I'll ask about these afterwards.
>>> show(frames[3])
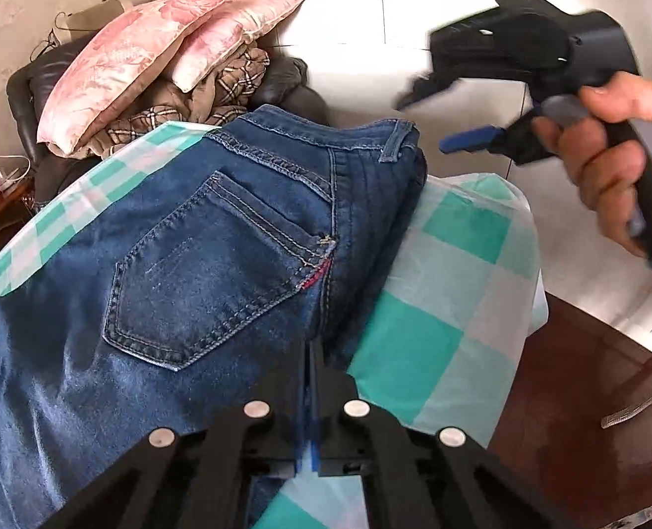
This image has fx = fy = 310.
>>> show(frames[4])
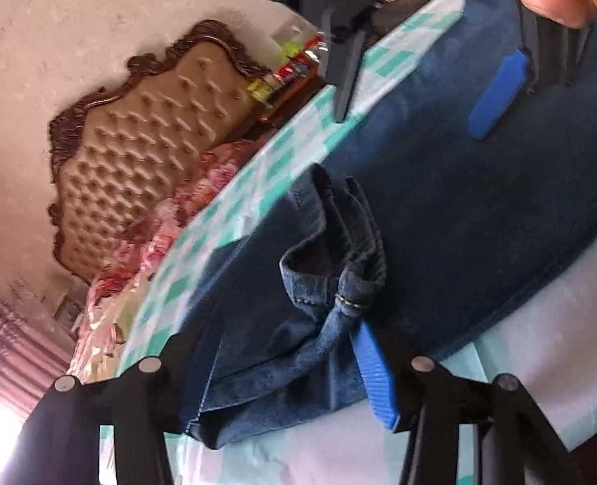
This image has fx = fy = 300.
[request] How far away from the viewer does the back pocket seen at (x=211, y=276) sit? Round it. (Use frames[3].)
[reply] Estimated at 0.17 m.
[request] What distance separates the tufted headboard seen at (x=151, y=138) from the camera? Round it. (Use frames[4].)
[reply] Depth: 1.46 m.
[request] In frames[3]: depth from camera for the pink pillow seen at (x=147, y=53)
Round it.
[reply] Close to 0.48 m.
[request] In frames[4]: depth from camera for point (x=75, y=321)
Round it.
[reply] I'd estimate 2.06 m.
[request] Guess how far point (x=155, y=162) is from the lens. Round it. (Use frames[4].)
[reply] Point (x=155, y=162) sits about 1.54 m away.
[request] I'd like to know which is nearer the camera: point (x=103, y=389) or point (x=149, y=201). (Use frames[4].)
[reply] Looks like point (x=103, y=389).
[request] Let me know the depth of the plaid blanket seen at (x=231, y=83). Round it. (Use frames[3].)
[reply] Looks like 0.70 m.
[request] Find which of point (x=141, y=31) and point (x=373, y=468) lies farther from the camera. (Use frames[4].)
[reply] Point (x=141, y=31).
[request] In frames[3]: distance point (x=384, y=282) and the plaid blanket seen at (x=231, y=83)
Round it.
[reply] ~0.79 m
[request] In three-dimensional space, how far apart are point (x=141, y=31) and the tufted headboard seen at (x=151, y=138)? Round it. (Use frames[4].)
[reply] I'd say 0.63 m.
